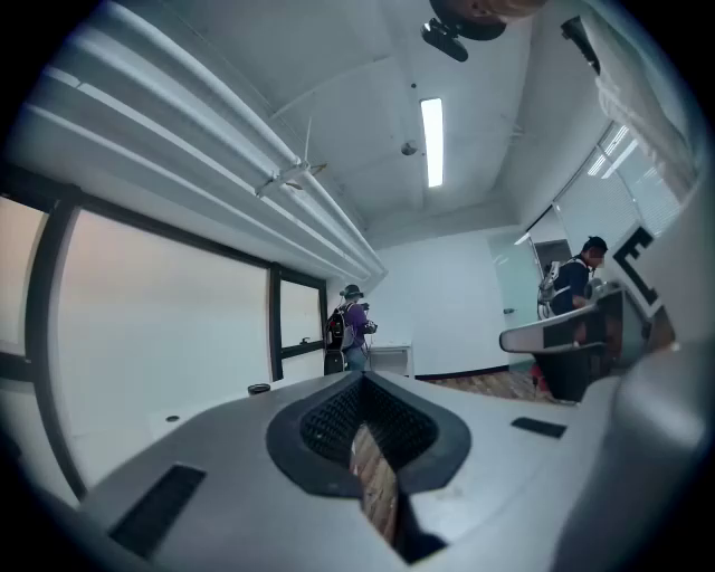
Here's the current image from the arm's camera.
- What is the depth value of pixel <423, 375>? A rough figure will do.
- about 2.6 m
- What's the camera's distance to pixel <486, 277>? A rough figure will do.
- about 2.6 m
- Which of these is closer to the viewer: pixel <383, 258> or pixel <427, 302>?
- pixel <427, 302>
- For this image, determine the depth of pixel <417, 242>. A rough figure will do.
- about 3.3 m
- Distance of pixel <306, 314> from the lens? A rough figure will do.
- about 2.1 m
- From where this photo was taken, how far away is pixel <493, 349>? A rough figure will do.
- about 2.3 m
